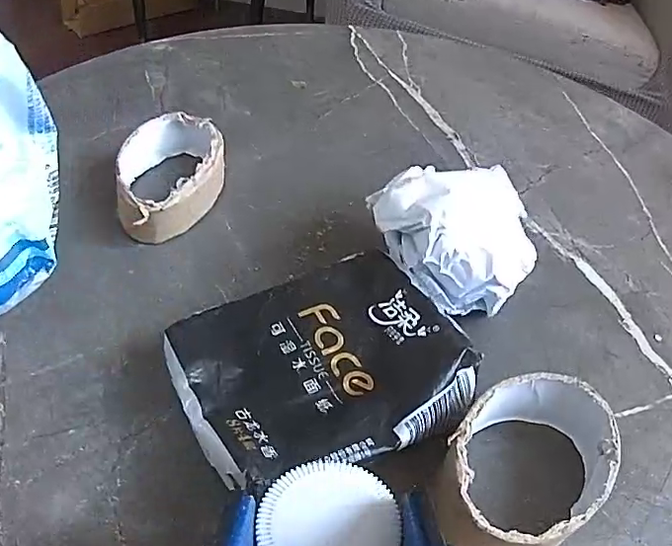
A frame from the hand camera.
closest between the spot at pixel (x=387, y=503) and the spot at pixel (x=502, y=361) = The spot at pixel (x=387, y=503)
white ridged cap in frame = Yes
